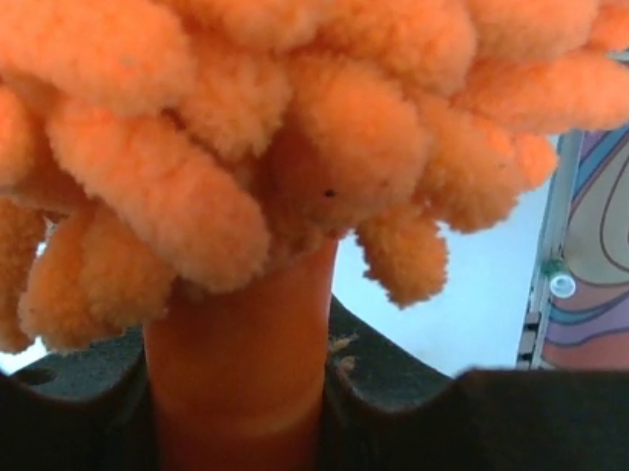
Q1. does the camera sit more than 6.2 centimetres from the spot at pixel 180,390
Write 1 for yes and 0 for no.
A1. 1

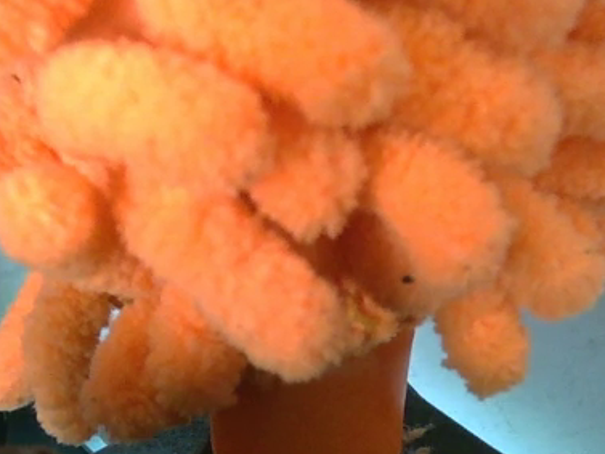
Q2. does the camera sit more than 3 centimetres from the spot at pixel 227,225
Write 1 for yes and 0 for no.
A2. 1

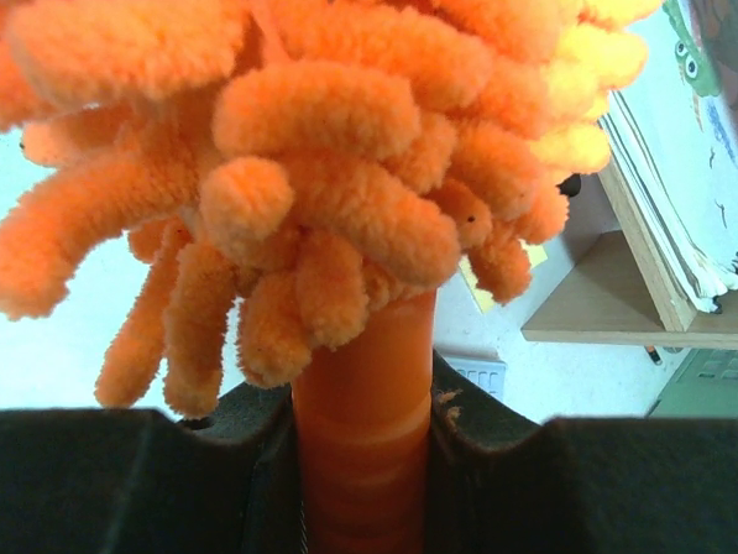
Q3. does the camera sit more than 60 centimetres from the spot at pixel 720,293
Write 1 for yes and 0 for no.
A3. 0

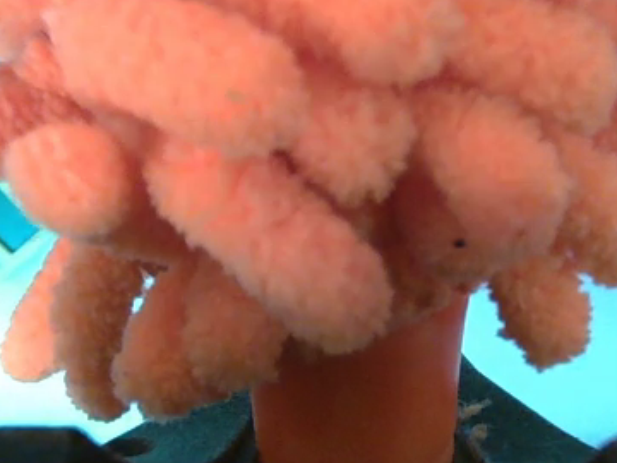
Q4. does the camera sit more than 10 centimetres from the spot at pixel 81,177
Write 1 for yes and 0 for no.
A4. 0

